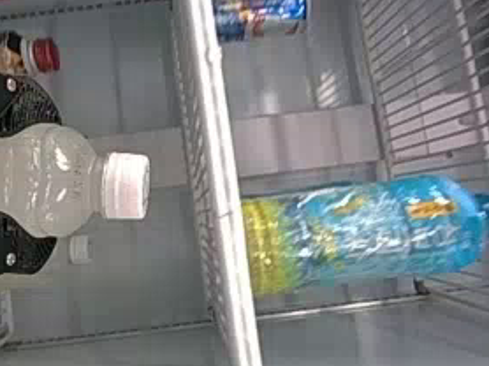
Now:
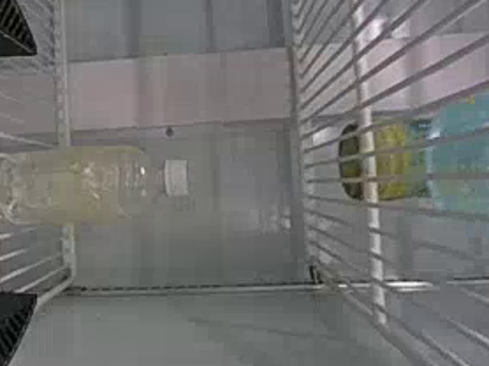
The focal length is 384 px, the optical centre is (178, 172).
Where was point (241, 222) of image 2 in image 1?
[154, 272]
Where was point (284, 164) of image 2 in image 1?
[187, 221]
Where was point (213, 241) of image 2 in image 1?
[132, 291]
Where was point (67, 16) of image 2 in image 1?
hidden
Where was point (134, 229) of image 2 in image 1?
[64, 286]
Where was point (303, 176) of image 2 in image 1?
[198, 232]
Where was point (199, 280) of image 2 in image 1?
[121, 326]
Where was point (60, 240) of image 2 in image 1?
out of view
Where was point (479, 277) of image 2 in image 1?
[342, 303]
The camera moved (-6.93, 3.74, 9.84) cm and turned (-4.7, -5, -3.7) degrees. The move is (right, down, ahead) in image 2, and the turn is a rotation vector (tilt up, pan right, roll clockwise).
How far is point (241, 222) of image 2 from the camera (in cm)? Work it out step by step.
Same point in image 1: (154, 272)
Lens distortion: small
With the camera's turn undone = (154, 272) rotated by (4.7, 5, 3.7) degrees = (182, 238)
Shift in x = 182 - 241 = -59 px
Pixels from centre = 182 - 178 = 4 px
Depth = (focal length * move right - pixels from centre * move ahead) / shift = (384 * (-6.93) - 4 * 9.84) / (-59) = (-2661.12 - 39.36) / (-59) = -2700.48 / (-59) = 45.8 cm
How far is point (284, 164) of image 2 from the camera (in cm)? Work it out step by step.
Same point in image 1: (187, 221)
Lens distortion: small
With the camera's turn undone = (187, 221) rotated by (4.7, 5, 3.7) degrees = (218, 191)
Shift in x = 218 - 284 = -66 px
Pixels from centre = 218 - 178 = 40 px
Depth = (focal length * move right - pixels from centre * move ahead) / shift = (384 * (-6.93) - 40 * 9.84) / (-66) = (-2661.12 - 393.6) / (-66) = -3054.72 / (-66) = 46.3 cm
